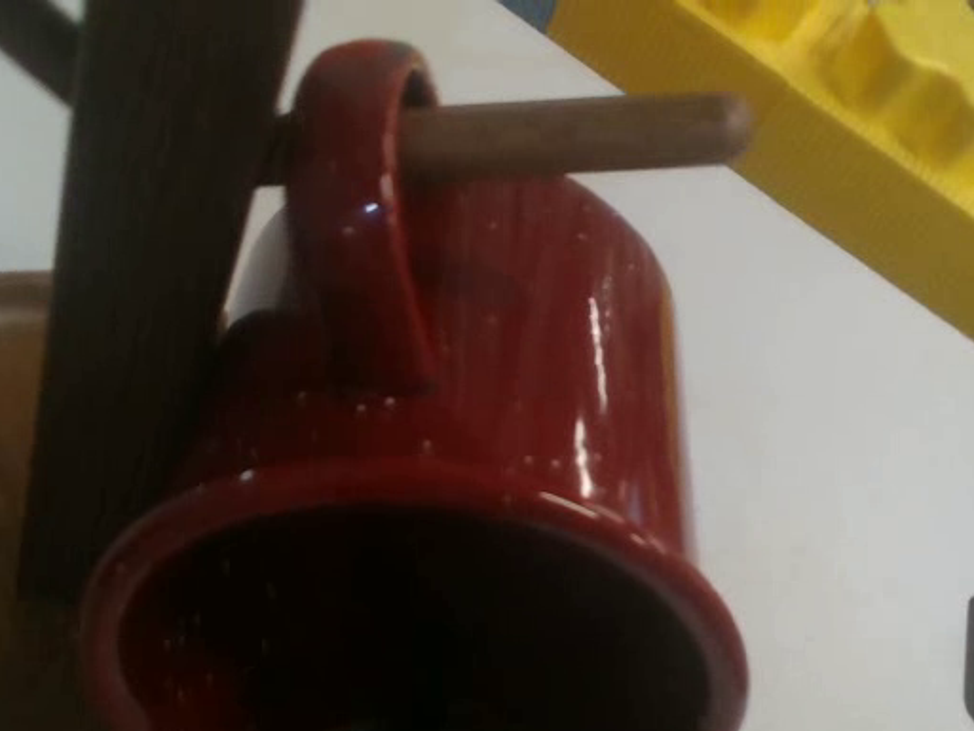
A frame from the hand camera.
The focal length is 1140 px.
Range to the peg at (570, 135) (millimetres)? 148 mm.
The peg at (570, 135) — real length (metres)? 0.045 m.
